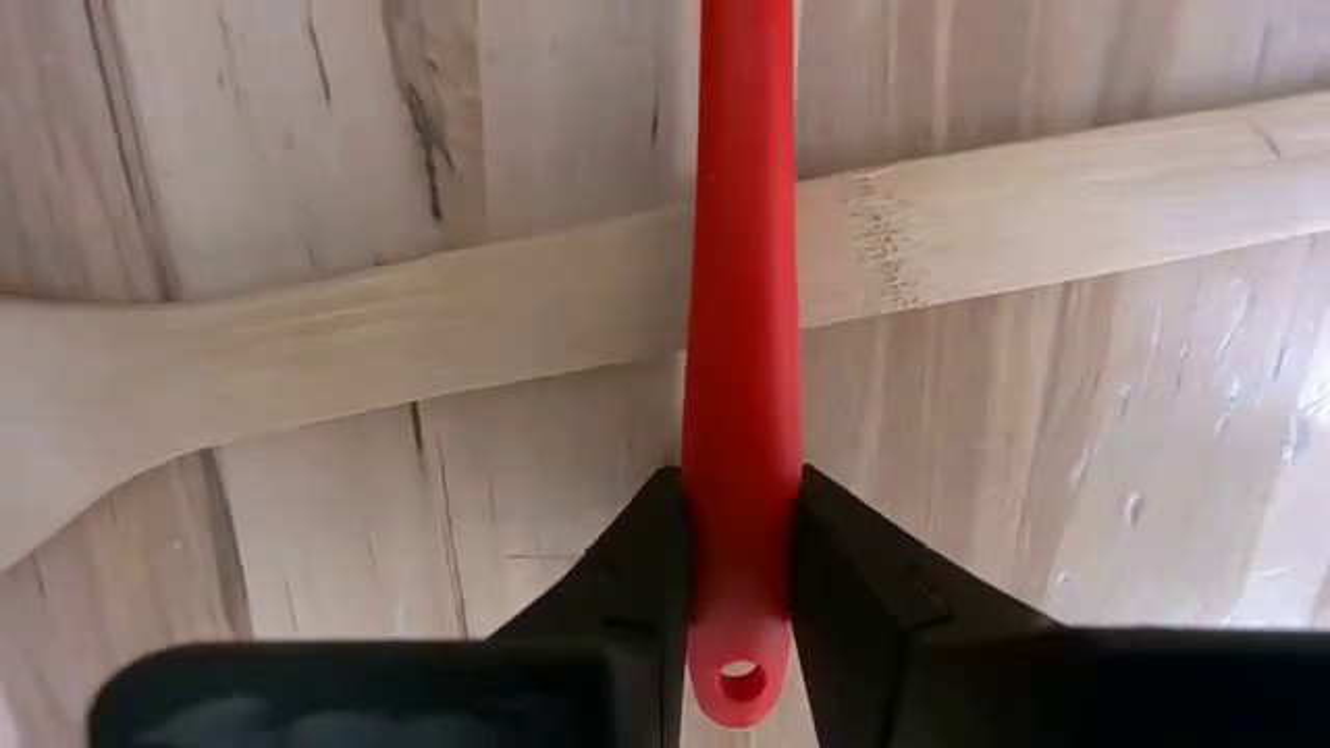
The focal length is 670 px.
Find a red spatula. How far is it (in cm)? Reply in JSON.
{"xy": [740, 391], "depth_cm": 8.2}
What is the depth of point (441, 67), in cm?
8.6
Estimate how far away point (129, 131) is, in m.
0.087
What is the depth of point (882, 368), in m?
0.100
